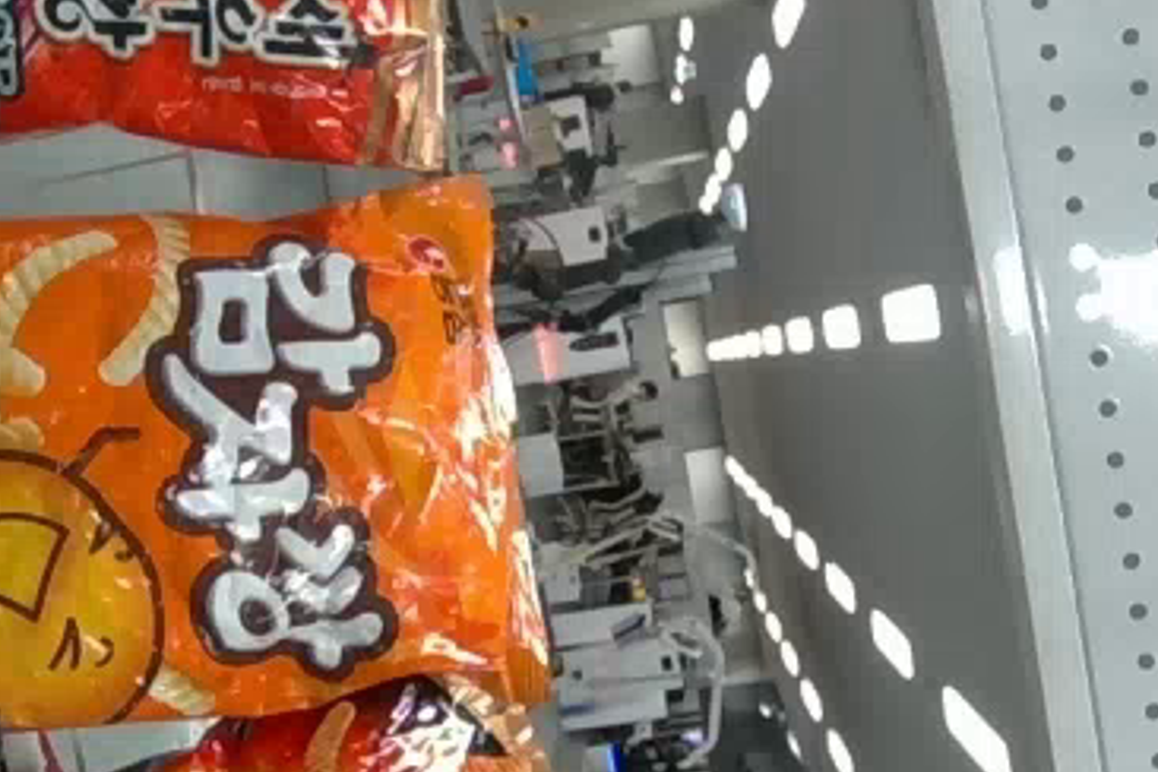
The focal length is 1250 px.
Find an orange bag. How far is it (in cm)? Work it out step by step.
Position in the image: (64, 469)
Endpoints: (93, 221), (143, 715)
Size in pixels = sqrt((143 - 93)^2 + (715 - 221)^2) = 497 px
Actual size ≈ 13.7 cm
Depth = focal length * actual size / size in pixels = 1250 * 13.7 / 497 = 34.5 cm
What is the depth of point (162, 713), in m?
0.34
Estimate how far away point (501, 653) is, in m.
0.38
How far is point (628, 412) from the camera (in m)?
6.46
